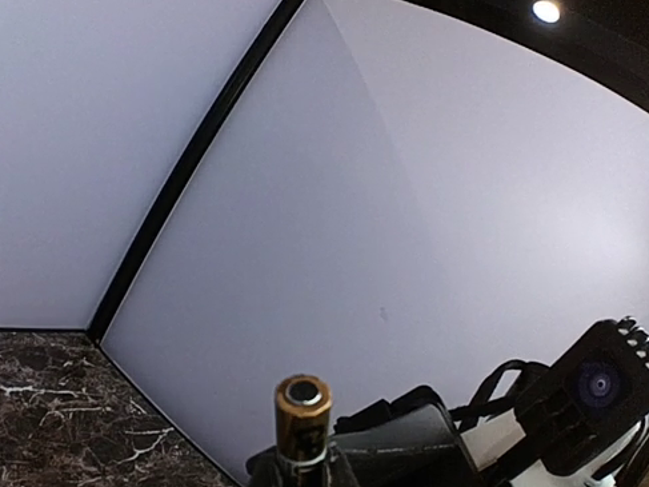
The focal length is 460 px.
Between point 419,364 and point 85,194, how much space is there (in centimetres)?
66.0

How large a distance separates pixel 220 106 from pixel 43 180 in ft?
1.340

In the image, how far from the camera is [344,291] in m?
0.799

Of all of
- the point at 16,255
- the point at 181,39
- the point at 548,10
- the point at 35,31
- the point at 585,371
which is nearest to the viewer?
the point at 585,371

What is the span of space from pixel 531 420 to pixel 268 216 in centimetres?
75.3

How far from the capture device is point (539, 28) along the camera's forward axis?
2.484 meters

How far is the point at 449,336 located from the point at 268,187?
0.437 m

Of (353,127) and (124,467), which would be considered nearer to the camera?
(124,467)

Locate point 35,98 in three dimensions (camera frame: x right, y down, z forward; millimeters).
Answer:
(-434, -218, 569)

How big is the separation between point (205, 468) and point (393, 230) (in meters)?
0.531

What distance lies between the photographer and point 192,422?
2.817ft

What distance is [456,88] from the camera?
0.780 m

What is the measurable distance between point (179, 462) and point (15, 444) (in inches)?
11.25

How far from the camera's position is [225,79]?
0.917 metres

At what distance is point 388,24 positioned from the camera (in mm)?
842

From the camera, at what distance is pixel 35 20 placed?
50.0cm

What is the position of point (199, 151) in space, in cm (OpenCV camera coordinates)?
(-26.3, -19.4, 92.7)

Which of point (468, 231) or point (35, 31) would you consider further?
point (468, 231)

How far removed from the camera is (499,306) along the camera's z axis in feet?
2.318

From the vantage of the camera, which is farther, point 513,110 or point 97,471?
point 513,110

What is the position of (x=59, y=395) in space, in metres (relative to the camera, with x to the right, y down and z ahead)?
(-0.432, 0.256, 0.638)

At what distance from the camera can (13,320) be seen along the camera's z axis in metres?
0.727

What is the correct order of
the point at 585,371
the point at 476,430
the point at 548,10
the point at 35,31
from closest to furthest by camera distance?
the point at 585,371, the point at 476,430, the point at 35,31, the point at 548,10
